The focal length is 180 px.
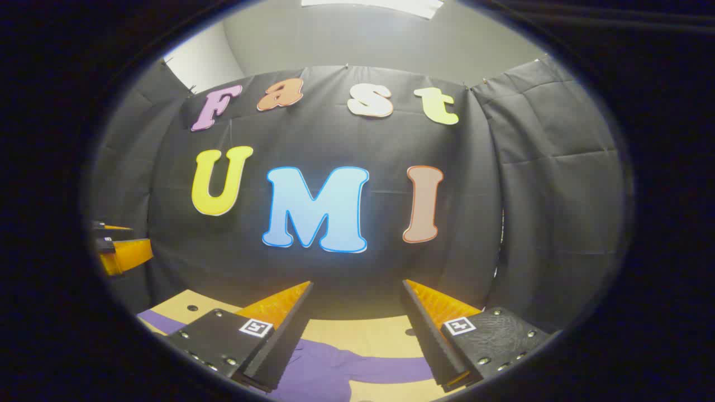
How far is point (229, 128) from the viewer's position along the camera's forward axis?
0.591 m

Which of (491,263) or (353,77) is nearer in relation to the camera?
(491,263)

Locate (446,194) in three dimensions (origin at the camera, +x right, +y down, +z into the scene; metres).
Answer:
(0.355, -0.053, 0.665)

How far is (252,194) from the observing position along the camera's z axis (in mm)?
571

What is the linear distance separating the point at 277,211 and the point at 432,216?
55.7cm

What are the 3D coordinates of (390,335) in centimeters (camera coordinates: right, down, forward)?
(11.6, 52.6, 47.3)

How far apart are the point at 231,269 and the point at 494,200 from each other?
1144mm

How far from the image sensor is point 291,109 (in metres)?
0.636

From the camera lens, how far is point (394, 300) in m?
0.612

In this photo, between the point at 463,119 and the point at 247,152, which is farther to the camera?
the point at 463,119

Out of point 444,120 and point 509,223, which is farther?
point 444,120

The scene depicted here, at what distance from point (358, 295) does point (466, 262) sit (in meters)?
0.472

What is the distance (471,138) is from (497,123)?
8.73 inches

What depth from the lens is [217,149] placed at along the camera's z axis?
580mm

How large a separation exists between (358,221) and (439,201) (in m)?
0.337

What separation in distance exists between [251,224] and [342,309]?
49.9 centimetres

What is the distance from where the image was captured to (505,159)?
59.8cm

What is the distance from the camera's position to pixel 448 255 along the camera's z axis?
0.650m

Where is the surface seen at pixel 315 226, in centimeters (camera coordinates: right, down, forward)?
(-13.9, 7.6, 56.7)

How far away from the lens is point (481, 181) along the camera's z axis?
0.651 metres

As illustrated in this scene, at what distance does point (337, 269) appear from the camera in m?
0.581
